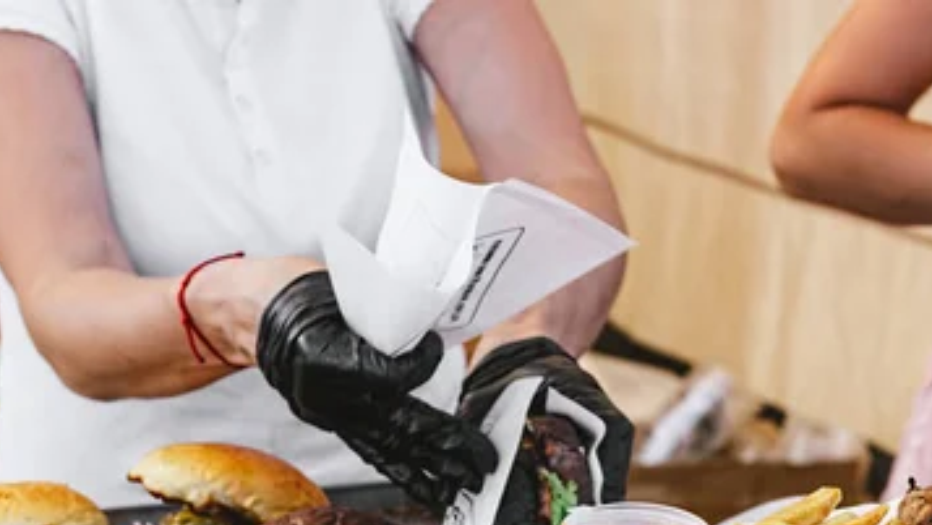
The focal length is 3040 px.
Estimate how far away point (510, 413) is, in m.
1.538
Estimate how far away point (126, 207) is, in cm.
184.6
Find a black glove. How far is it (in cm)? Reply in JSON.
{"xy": [369, 395], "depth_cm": 150.5}
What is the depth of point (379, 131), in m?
1.884
